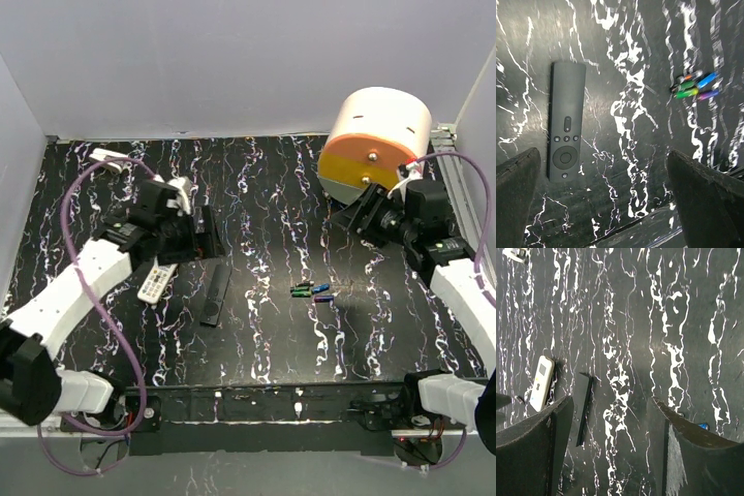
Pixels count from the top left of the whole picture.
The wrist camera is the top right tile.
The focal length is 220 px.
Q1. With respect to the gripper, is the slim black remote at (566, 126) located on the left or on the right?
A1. left

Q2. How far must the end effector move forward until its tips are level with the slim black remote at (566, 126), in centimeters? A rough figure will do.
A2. about 9cm

